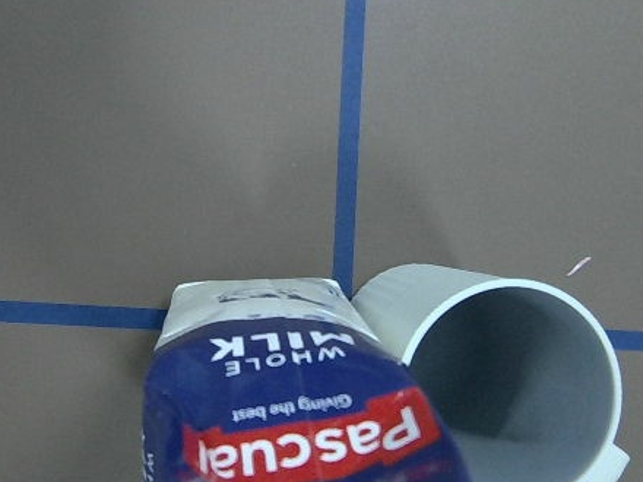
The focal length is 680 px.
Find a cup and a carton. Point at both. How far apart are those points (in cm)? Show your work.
Cup: at (507, 390), depth ≈ 31.0 cm
Carton: at (300, 449), depth ≈ 15.8 cm
Gap in the image plane ≈ 11.0 cm
Depth gap = 31.0 − 15.8 = 15.2 cm
Straight-line distance = √(gap in the image plane² + depth gap²) = √(11.0² + 15.2²) = 18.8 cm
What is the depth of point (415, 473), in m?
0.153
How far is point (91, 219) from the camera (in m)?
0.318
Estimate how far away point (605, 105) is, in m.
0.342
